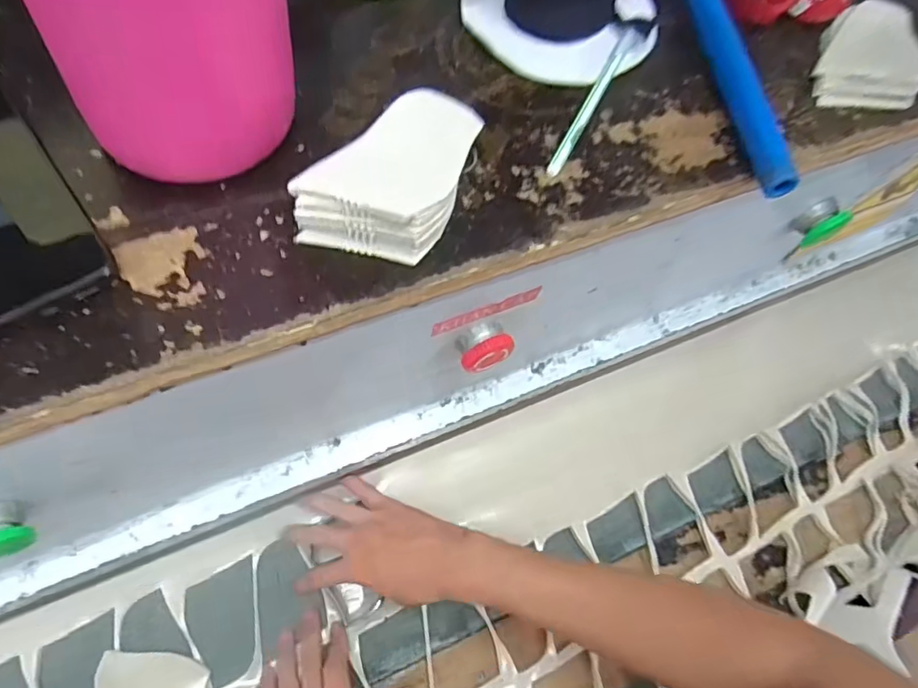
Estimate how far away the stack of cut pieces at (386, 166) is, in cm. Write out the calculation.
Opposite edges: (418, 88), (357, 254)
True span parallel to the image plane ≈ 9.7 cm
Span in pixels = √((418 − 357)² + (254 − 88)²) = 177 px
Focal length ≈ 560 px
Depth = focal length × true span ÷ span in pixels = 560 × 9.7 ÷ 177 = 30.7 cm
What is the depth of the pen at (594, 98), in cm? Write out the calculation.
Opposite edges: (642, 20), (546, 169)
True span parallel to the image plane ≈ 11.3 cm
Span in pixels = √((642 − 546)² + (169 − 20)²) = 177 px
Depth = focal length × true span ÷ span in pixels = 560 × 11.3 ÷ 177 = 35.8 cm
